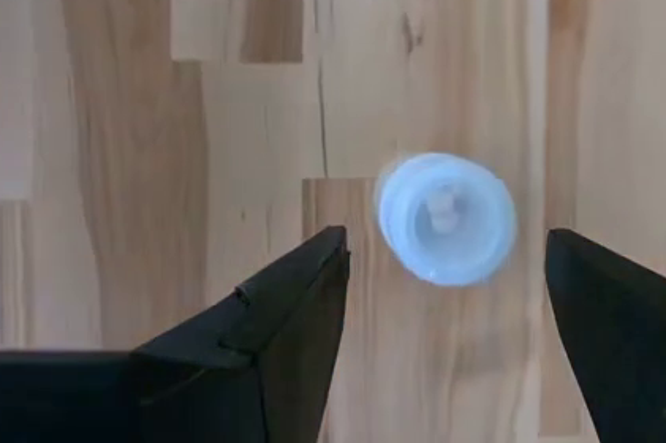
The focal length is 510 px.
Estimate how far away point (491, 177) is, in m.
0.188
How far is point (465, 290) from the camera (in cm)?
19.1
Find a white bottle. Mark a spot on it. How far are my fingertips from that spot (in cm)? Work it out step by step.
Where the fingertips would meet: pixel (457, 253), depth ≈ 11.0 cm
White bottle: pixel (443, 200), depth ≈ 18.4 cm
Ahead = object depth − fingertip depth = 18.4 − 11.0 = 7.4 cm
Right of the fingertips ≈ 0.2 cm
Down from the fingertips ≈ -0.6 cm
Straight-line distance = √(ahead² + right² + down²) = √(7.4² + 0.2² + (-0.6)²) = 7.4 cm
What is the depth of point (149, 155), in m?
0.175
